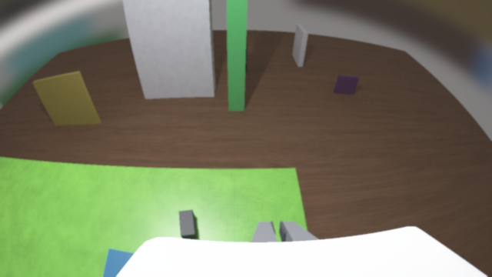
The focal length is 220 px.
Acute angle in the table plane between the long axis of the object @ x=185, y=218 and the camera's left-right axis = 77 degrees
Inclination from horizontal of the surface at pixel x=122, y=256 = 0 degrees
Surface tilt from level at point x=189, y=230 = 1 degree
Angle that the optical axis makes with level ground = 45 degrees
